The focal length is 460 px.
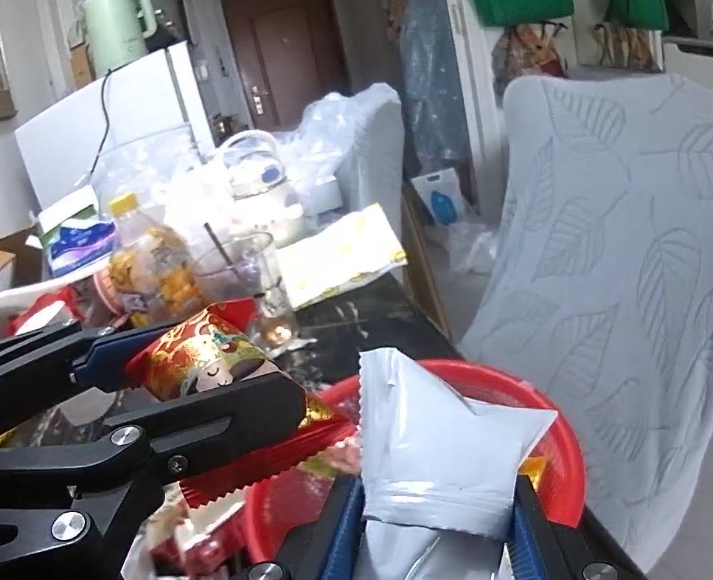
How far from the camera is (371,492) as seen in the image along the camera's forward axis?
0.10 meters

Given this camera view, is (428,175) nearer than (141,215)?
No

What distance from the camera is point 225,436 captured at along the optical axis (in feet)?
0.33

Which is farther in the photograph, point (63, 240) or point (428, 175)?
point (428, 175)

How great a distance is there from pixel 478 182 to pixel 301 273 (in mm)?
1720

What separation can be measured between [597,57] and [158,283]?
2.33m

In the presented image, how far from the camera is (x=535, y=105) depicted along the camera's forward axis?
1.827 ft

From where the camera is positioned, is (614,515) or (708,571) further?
(708,571)

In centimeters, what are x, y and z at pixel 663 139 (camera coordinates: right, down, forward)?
(32.3, -18.2, 39.8)

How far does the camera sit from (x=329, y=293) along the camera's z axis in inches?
20.08

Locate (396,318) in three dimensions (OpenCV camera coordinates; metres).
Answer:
(0.040, 0.029, 0.457)

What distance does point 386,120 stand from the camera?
64.9 cm

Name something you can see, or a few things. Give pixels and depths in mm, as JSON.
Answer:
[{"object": "red packet", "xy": [206, 359], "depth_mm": 127}, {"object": "white pouch", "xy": [443, 448], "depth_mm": 104}]

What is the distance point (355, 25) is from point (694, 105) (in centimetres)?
350.8

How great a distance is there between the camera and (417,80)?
207.2 cm

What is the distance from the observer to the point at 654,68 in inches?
70.83

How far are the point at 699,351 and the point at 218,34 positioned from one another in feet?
12.76

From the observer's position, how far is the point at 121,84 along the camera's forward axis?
94.5 cm
